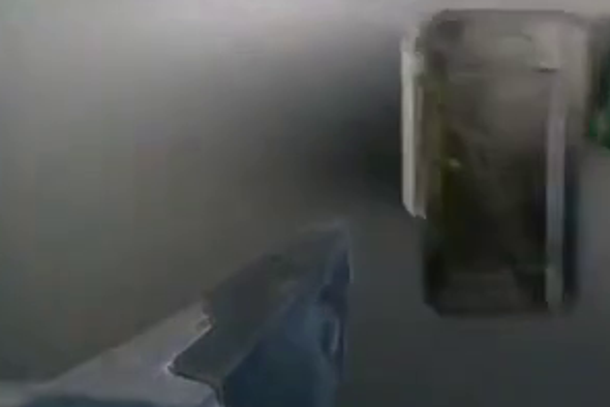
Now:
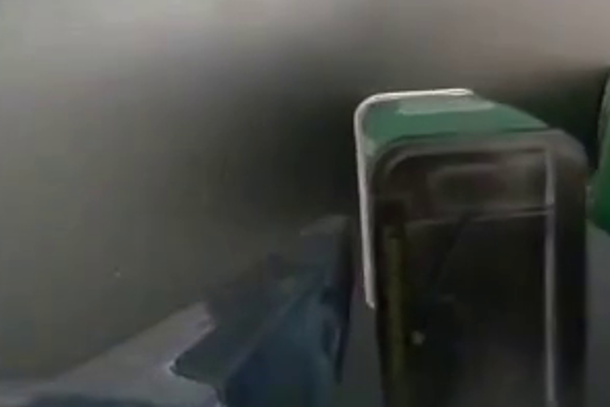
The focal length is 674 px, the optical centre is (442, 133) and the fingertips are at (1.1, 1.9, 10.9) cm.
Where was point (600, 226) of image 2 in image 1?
[605, 145]
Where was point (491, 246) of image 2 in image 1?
[511, 102]
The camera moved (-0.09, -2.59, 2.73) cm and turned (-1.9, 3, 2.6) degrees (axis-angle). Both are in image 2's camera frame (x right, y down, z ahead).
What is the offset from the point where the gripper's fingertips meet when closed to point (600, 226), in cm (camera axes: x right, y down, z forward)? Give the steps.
In image 1: (605, 145)
Lens distortion: small
Without the rotation = (605, 145) rotated by (1.9, -3, -2.6) degrees = (568, 116)
Disparity in y = 116 - 226 = -110 px
Pixels from centre = 116 - 133 = -17 px
Depth = (focal length * move down - pixels from centre * move ahead) / disparity = (674 * (-2.59) - (-17) * 2.73) / (-110) = (-1745.66 - (-46.41)) / (-110) = -1699.25 / (-110) = 15.4 cm
Right of the camera = (x - centre x) * depth / focal length = (600 - 442) * 15.4 / 674 = 3.6 cm
Down from the camera = (y - centre y) * depth / focal length = (226 - 133) * 15.4 / 674 = 2.1 cm
From the fingertips = (right, down, depth) - fingertips = (3.6, 2.1, 15.4) - (1.1, 1.9, 10.9) = (2.5, 0.2, 4.5) cm
Between the fingers? no
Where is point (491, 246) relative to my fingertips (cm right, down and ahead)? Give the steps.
In image 1: (511, 102)
Lens distortion: small
Without the rotation = (511, 102) rotated by (1.9, -3, -2.6) degrees = (474, 77)
Disparity in y = 77 - 246 = -169 px
Pixels from centre = 77 - 133 = -56 px
Depth = (focal length * move down - pixels from centre * move ahead) / disparity = (674 * (-2.59) - (-56) * 2.73) / (-169) = (-1745.66 - (-152.88)) / (-169) = -1592.78 / (-169) = 9.4 cm
Right of the camera = (x - centre x) * depth / focal length = (491 - 442) * 9.4 / 674 = 0.7 cm
Down from the camera = (y - centre y) * depth / focal length = (246 - 133) * 9.4 / 674 = 1.6 cm
From the fingertips = (right, down, depth) - fingertips = (0.7, 1.6, 9.4) - (1.1, 1.9, 10.9) = (-0.4, -0.3, -1.5) cm
Between the fingers? yes
